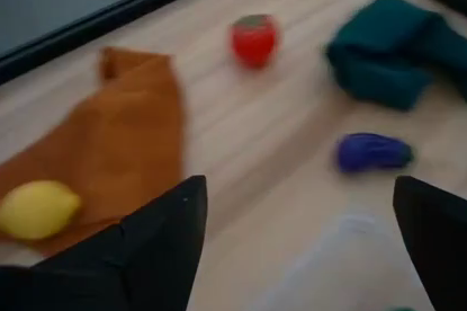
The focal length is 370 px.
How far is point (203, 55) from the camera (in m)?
0.417
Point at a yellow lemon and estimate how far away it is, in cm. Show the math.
Location: (34, 207)
Edge pixels: (14, 189), (57, 233)
Size in pixels = √((57 - 14)² + (233 - 189)²) = 62 px
Real size ≈ 4.6 cm
Distance = focal length × real size / size in pixels = 370 × 4.6 / 62 = 27.5 cm
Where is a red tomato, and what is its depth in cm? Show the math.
Location: (254, 42)
Edge pixels: (253, 15), (253, 69)
Size in pixels = 69 - 15 = 54 px
Real size ≈ 5.6 cm
Distance = focal length × real size / size in pixels = 370 × 5.6 / 54 = 38.4 cm
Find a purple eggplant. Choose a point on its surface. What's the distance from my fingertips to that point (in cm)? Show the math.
Where the fingertips would meet: pixel (302, 197), depth ≈ 11.0 cm
Purple eggplant: pixel (374, 152), depth ≈ 32.0 cm
Forward = object depth - fingertip depth = 32.0 - 11.0 = 21.0 cm
Right of the fingertips ≈ 8.2 cm
Down from the fingertips ≈ -0.2 cm
Total distance = √(forward² + right² + down²) = √(21.0² + 8.2² + (-0.2)²) = 22.5 cm
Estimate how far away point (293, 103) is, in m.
0.382
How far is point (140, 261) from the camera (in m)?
0.064
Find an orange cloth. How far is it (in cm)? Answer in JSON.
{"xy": [120, 141], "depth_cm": 29.8}
